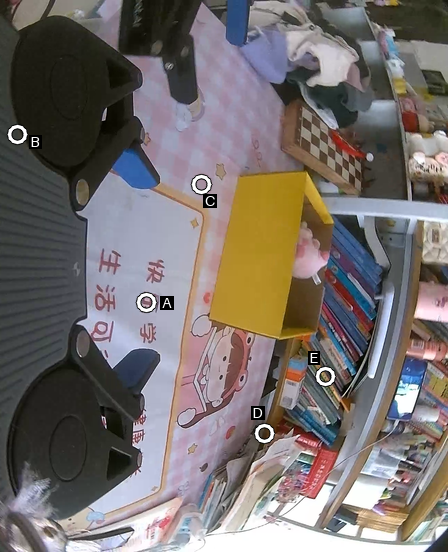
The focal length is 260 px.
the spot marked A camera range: 29 cm
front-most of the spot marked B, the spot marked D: The spot marked B
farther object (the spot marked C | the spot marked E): The spot marked E
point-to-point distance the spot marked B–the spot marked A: 27 cm
